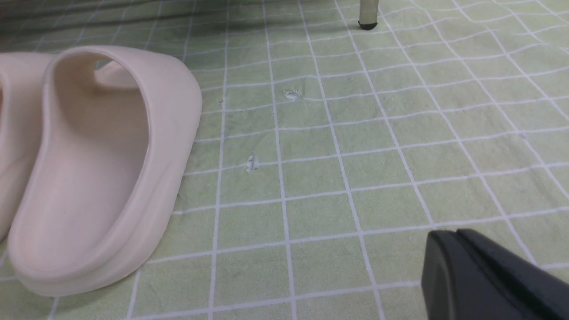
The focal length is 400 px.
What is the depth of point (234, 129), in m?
0.37
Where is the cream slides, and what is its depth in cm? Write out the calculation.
Pixel: (98, 165)
Opposite edges: (78, 293), (132, 48)
Size in the image = sqrt((132 - 78)^2 + (293 - 48)^2) = 251 px
Real size ≈ 18.9 cm
Depth = focal length * real size / size in the image = 400 * 18.9 / 251 = 30.1 cm
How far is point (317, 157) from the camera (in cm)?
33.1
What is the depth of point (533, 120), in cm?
33.9
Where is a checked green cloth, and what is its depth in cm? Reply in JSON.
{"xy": [355, 156], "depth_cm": 32.8}
